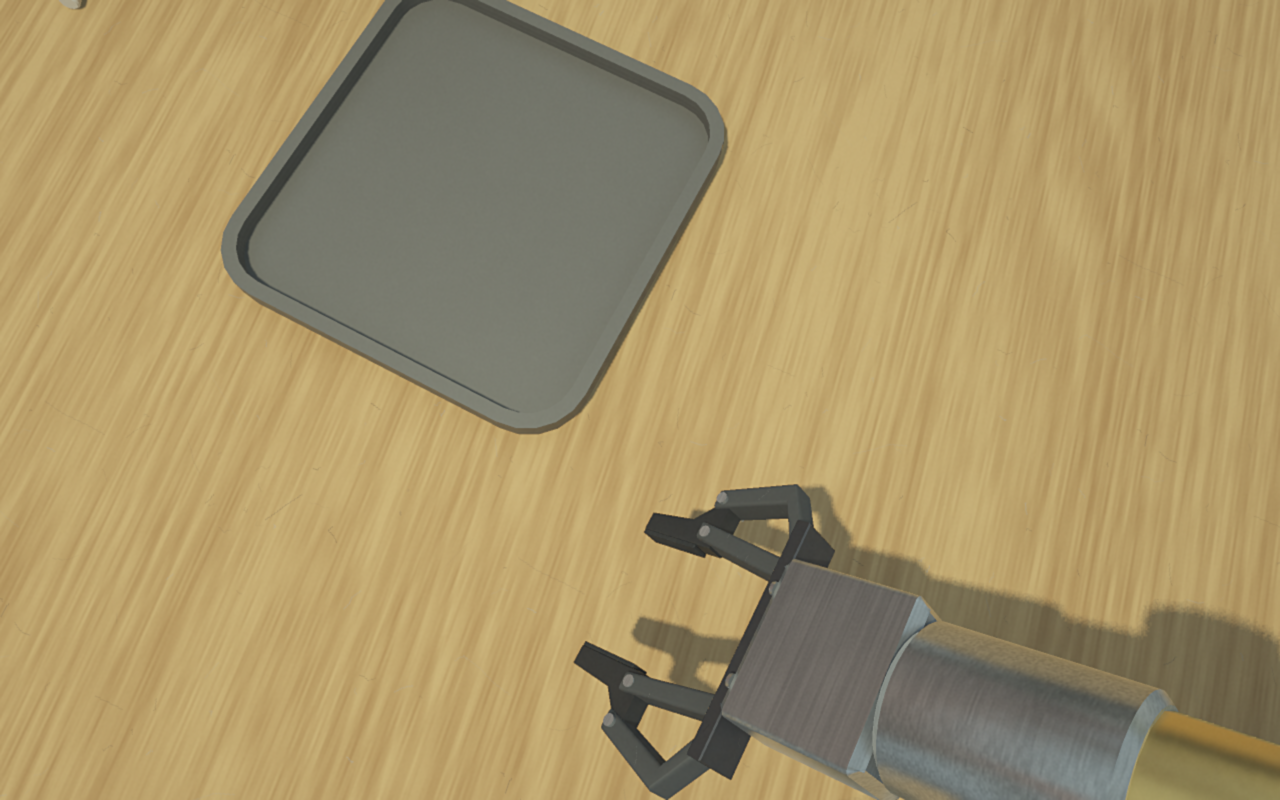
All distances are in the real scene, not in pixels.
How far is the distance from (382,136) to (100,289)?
16.9 centimetres

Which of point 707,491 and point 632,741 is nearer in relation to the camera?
point 632,741

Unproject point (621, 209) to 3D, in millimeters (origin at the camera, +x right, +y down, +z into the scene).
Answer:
(-10, -104, 500)

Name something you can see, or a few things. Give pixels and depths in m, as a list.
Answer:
- tray [478, 205]: 0.499 m

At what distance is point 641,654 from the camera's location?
440 millimetres

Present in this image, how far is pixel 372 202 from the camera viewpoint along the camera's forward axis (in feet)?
1.64

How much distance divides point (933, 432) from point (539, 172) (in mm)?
254

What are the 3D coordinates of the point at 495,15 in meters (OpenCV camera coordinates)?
(-0.083, -0.222, 0.528)

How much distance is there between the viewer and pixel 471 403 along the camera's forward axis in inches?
18.01

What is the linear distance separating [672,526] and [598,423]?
11.7 cm

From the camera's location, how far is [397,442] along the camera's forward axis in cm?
46.5

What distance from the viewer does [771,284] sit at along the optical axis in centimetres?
49.3

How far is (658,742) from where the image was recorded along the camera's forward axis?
1.407 ft

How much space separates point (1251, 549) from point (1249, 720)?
0.271 feet

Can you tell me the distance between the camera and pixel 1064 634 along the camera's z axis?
446 millimetres

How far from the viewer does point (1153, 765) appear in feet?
0.70

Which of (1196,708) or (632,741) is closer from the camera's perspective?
(632,741)
